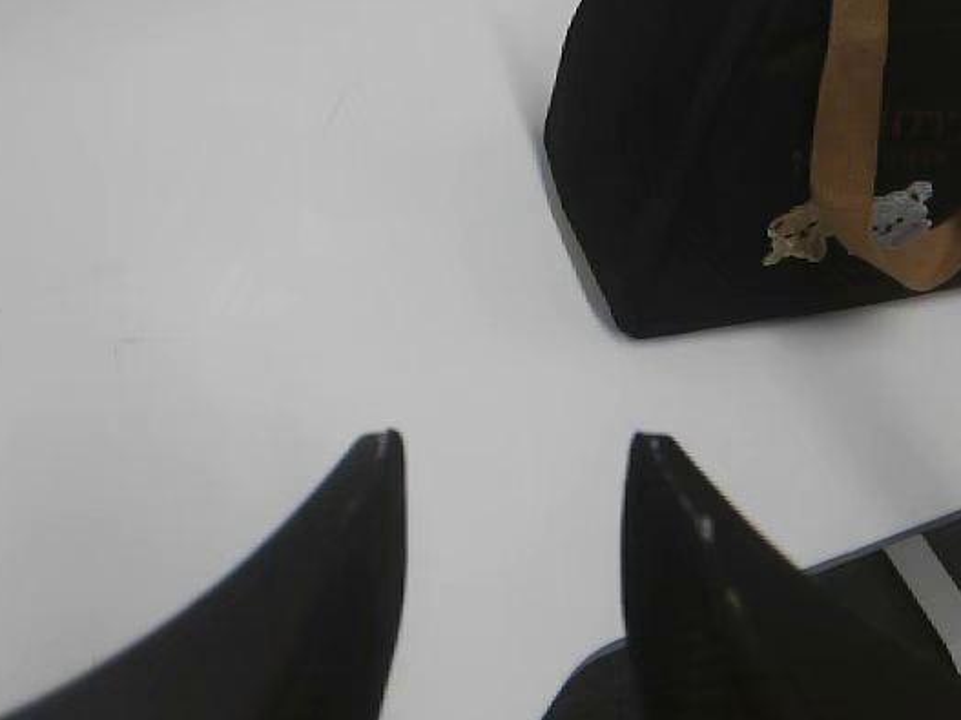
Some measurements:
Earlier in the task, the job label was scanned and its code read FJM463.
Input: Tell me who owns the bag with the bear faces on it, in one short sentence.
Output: I can't tell from the photo who owns the bag.
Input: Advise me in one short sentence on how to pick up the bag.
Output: Grip it by its tan strap and lift slowly so it doesn't tip or swing.
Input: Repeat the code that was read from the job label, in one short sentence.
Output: The job label's code was FJM463.
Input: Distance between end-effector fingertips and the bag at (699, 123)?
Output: 6.6 inches
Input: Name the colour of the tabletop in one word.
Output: White
